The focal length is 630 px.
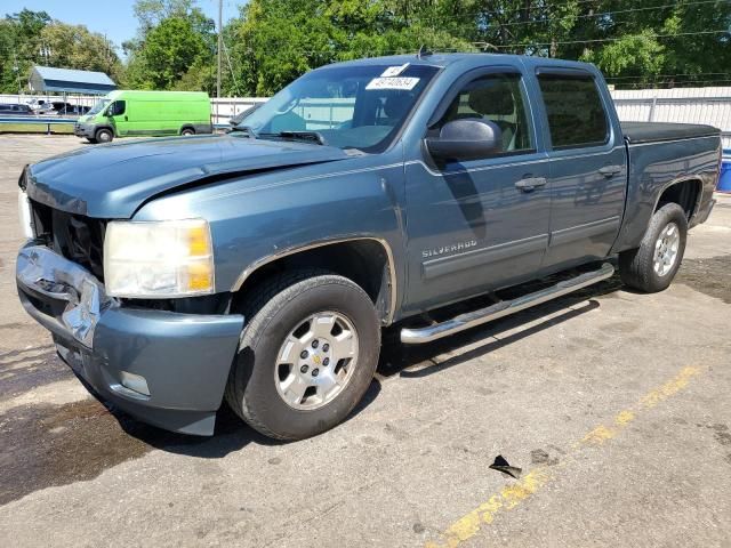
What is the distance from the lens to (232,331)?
262 cm

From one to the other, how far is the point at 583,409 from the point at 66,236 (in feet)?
9.61

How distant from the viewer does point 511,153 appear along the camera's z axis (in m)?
3.90

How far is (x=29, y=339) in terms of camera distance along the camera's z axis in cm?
450

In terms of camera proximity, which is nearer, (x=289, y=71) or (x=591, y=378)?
(x=591, y=378)

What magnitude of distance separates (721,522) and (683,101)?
17041 millimetres

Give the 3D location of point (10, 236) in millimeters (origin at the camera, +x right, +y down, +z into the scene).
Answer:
(-4406, -461, 7820)

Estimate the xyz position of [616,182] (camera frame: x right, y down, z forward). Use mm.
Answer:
(1878, -689, 4715)

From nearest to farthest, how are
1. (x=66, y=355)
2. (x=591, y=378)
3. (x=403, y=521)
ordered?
1. (x=403, y=521)
2. (x=66, y=355)
3. (x=591, y=378)

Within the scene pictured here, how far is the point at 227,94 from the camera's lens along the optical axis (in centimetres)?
5769

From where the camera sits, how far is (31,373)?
12.8 ft

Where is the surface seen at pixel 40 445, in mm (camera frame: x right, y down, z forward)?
(-1592, 842, 3084)

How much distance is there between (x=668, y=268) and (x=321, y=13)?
47.6 metres

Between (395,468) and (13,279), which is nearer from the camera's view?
(395,468)

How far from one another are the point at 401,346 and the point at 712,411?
1.95m

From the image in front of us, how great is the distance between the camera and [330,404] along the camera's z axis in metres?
3.18

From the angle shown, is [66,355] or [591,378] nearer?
[66,355]

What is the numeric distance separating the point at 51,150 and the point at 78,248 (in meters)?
22.7

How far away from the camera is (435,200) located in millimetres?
3402

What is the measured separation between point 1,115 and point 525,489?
37.2 m

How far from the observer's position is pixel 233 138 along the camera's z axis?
12.3 ft

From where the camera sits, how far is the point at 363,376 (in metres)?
3.30

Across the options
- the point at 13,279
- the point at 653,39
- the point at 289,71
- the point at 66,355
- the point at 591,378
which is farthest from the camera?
the point at 289,71
